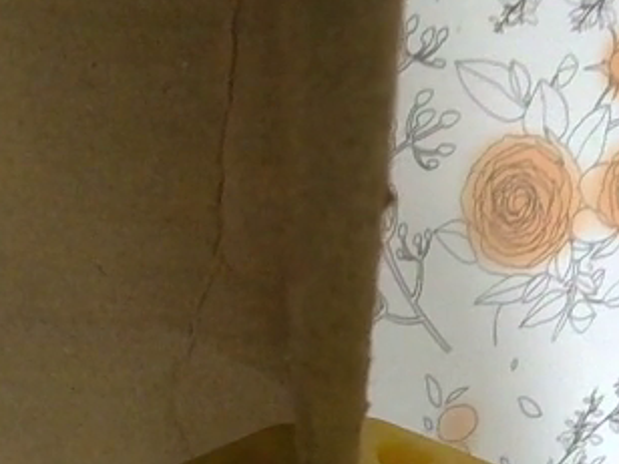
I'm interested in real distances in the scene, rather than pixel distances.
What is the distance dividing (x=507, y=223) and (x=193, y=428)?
0.12m

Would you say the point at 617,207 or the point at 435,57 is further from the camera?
the point at 617,207

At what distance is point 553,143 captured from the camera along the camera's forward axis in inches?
8.85

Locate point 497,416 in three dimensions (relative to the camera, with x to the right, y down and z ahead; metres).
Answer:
(0.055, 0.053, 0.232)

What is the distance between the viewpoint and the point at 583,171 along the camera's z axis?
23.0cm

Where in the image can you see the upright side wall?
(338,149)

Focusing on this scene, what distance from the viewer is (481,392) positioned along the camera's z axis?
0.23m

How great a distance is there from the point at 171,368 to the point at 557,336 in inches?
5.62

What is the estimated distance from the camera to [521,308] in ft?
0.75

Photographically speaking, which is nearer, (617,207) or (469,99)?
(469,99)

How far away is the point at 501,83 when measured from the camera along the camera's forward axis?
0.22 metres

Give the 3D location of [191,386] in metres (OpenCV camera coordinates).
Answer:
(-0.019, 0.025, 0.132)

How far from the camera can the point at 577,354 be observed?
0.24 m

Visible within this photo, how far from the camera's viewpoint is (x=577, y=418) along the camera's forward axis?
0.796 feet

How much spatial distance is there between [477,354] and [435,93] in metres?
0.07

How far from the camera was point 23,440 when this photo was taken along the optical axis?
135 mm

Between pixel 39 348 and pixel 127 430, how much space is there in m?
0.02
